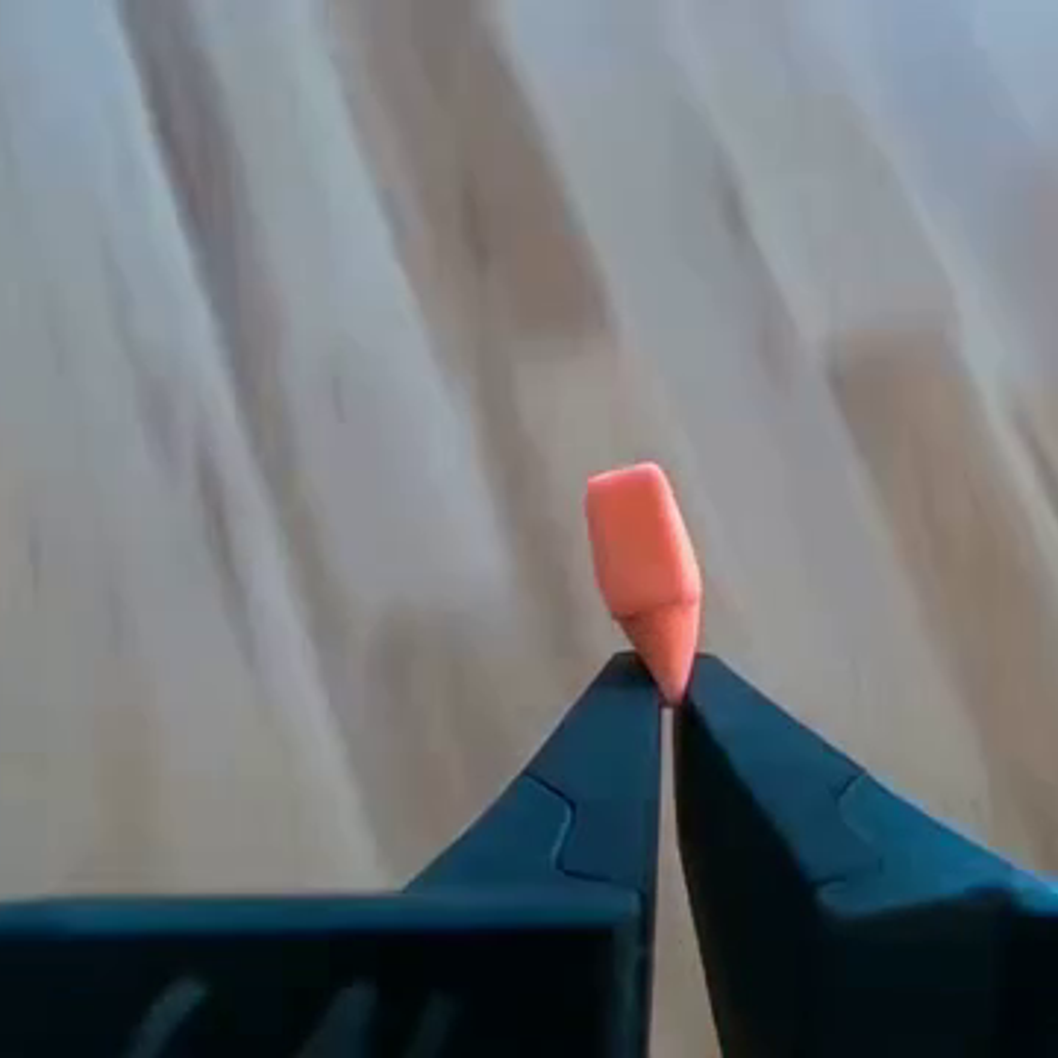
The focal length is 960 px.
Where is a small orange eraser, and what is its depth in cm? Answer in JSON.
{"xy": [642, 551], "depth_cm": 10.2}
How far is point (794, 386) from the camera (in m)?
0.230
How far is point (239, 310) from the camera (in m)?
0.208
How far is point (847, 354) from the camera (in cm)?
23.5
